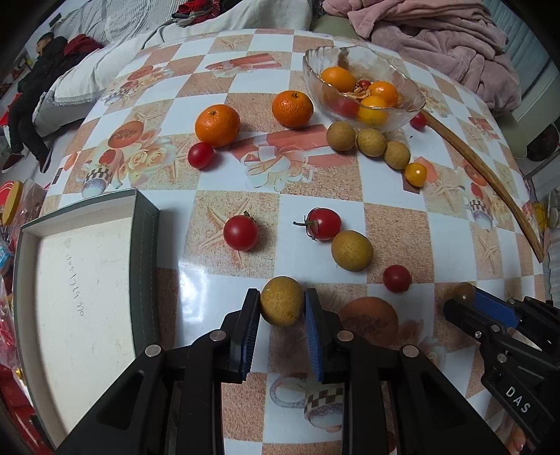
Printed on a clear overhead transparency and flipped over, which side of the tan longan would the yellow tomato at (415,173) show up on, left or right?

Left.

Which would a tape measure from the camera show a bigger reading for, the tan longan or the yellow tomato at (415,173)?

The yellow tomato.

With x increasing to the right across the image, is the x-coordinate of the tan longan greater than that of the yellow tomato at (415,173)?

No.

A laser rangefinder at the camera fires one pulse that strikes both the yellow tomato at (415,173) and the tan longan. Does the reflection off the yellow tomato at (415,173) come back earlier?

No.

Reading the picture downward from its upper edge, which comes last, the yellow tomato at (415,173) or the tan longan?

The tan longan.

